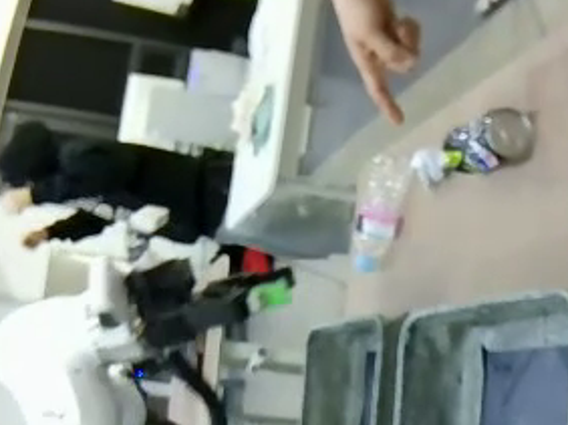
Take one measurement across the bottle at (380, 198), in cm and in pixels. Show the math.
Physical span ≈ 16.8 cm
Edge pixels: (367, 271), (389, 156)
Span in the image = √((389 - 367)² + (271 - 156)²) = 117 px
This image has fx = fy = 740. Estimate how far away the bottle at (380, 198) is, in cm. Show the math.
Distance from the camera = focal length · physical span / span in the image = 740 · 16.8 / 117 = 106.3 cm
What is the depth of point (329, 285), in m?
3.989
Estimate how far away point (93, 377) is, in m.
0.766
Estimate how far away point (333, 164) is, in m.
4.152
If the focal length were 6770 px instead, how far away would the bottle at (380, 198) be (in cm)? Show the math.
Distance from the camera = focal length · physical span / span in the image = 6770 · 16.8 / 117 = 972.1 cm
